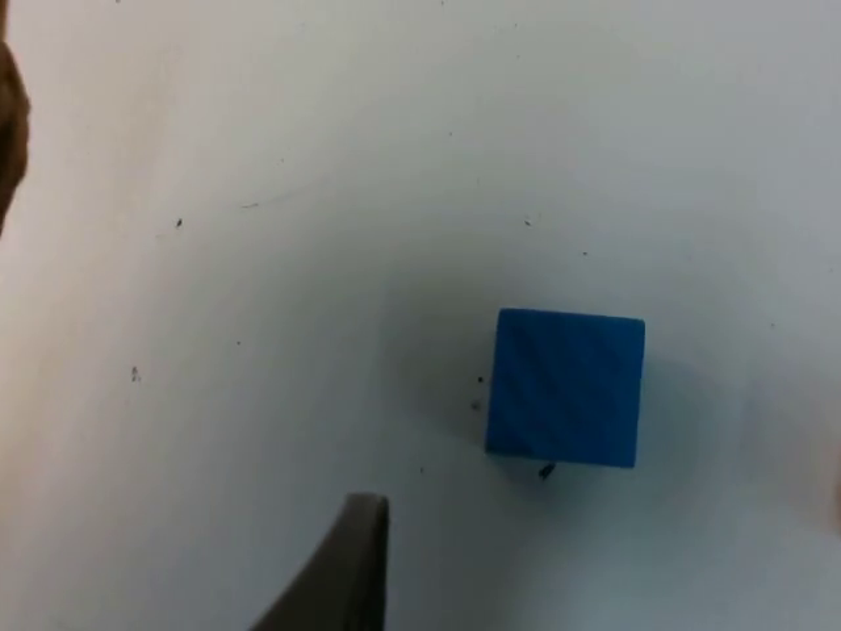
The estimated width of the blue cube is 4.5 centimeters.
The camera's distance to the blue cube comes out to 25.2 centimeters.
